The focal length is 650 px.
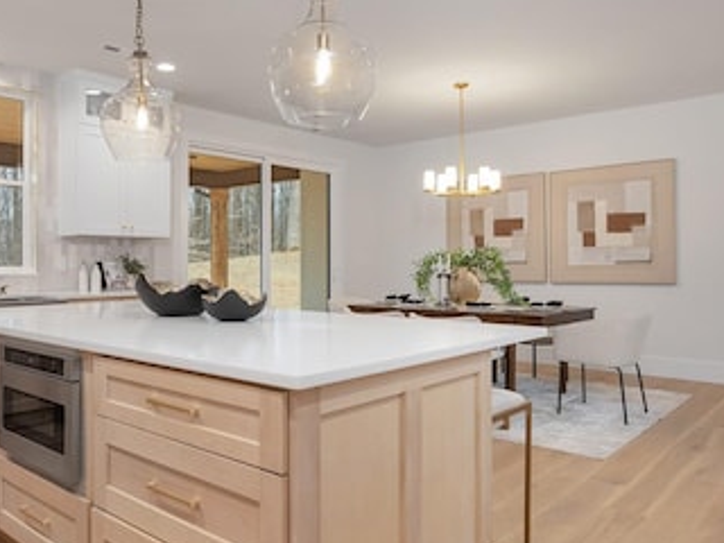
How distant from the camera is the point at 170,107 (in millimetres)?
3216

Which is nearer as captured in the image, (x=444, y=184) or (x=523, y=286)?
(x=444, y=184)

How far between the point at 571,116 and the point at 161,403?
6068mm

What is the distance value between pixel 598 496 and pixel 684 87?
13.3 feet

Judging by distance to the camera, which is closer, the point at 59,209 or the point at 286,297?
the point at 59,209

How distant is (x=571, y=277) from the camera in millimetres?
6718

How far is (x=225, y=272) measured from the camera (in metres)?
6.57

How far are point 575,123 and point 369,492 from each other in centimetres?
600

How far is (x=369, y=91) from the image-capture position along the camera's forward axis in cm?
260

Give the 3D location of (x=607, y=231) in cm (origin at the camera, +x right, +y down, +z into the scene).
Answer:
(237, -38, 652)

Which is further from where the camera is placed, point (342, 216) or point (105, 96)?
point (342, 216)

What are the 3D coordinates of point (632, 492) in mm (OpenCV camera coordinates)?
(1267, 1046, 3161)

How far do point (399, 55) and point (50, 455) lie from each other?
3.60 meters

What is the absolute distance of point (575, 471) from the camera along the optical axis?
11.3 feet

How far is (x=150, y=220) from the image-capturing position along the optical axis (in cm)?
534

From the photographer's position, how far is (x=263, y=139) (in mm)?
6722

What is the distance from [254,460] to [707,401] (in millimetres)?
4801

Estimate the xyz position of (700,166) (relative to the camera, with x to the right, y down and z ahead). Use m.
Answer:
(3.04, -0.95, 6.13)

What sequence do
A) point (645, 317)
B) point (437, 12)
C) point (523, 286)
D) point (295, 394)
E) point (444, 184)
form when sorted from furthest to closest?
point (523, 286) → point (444, 184) → point (645, 317) → point (437, 12) → point (295, 394)

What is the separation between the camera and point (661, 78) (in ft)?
17.8

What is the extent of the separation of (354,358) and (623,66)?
445 centimetres

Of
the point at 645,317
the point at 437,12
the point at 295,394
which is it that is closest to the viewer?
the point at 295,394

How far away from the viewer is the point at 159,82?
17.1ft
